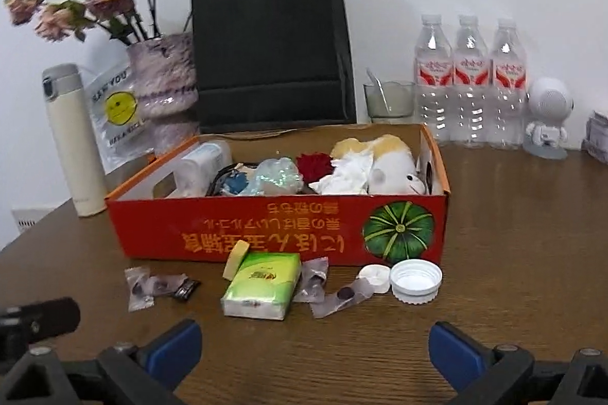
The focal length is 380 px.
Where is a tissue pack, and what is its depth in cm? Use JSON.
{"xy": [261, 286], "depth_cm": 28.8}
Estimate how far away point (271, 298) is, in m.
0.276
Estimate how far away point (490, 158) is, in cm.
54.7
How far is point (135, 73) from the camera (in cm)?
59.0
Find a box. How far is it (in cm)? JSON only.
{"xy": [274, 224], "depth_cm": 32.0}
